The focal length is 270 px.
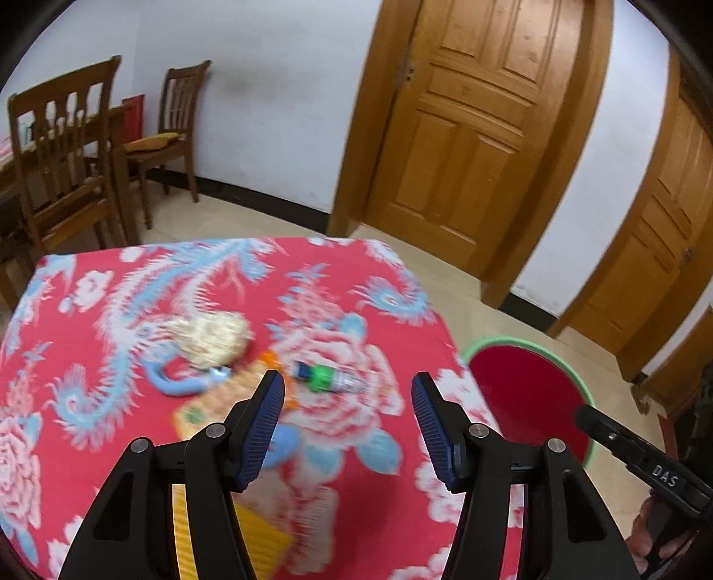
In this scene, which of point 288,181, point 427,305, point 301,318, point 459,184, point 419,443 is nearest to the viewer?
point 419,443

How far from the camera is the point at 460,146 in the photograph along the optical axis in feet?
3.695

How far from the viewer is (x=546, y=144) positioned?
893 mm

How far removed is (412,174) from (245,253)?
1270 mm

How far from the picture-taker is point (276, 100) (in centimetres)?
105.9

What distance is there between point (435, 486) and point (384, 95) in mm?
1403

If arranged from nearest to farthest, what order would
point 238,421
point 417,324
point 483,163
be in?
1. point 238,421
2. point 417,324
3. point 483,163

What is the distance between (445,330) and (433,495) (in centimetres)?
18.1

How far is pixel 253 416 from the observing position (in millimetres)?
82

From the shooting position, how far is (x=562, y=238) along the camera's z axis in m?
0.958

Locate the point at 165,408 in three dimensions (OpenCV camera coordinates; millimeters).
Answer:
(-146, 81, 169)

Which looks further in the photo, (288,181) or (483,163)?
(288,181)

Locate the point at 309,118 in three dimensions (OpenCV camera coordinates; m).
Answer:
(-0.193, -0.892, 1.080)

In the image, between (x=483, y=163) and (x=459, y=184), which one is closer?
(x=483, y=163)

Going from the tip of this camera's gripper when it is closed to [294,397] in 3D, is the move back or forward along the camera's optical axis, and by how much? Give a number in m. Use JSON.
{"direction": "forward", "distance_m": 0.071}

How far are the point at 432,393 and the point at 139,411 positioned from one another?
0.214m

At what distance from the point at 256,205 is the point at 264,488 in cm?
160.6

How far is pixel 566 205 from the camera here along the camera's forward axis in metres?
0.867

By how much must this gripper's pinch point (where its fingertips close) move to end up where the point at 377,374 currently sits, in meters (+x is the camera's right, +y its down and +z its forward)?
(0.024, 0.027, 0.110)

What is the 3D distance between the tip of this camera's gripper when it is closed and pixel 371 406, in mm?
100

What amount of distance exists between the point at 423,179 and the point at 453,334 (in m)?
0.819

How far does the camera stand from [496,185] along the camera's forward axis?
1151 millimetres

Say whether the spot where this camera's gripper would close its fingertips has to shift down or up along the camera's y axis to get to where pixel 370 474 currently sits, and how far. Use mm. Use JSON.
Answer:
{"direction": "down", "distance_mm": 89}

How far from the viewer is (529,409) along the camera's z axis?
14.93 inches

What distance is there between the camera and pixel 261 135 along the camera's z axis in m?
1.212

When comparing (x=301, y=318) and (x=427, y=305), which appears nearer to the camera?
(x=301, y=318)

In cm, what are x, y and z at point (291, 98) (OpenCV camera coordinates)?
(-28.5, -100.5, 103.6)
